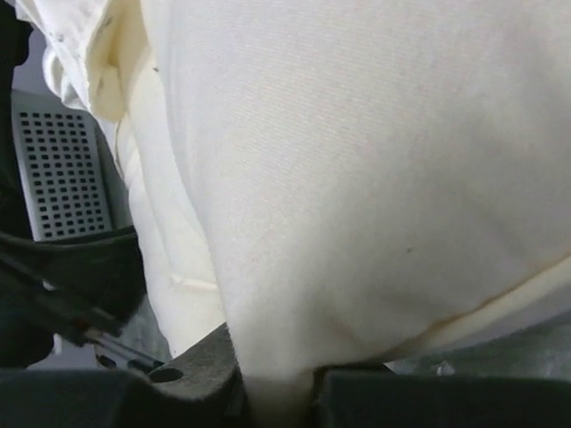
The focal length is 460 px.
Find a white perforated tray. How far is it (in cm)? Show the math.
Pixel: (54, 135)
Endpoints: (21, 167), (97, 155)
Apparent size = √((97 − 21)² + (167 − 155)²) = 77 px
Real size ≈ 9.8 cm
Depth = focal length × real size ÷ apparent size = 460 × 9.8 ÷ 77 = 58.5 cm
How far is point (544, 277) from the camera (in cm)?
8.6
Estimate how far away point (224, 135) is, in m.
0.085
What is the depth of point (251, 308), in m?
0.079
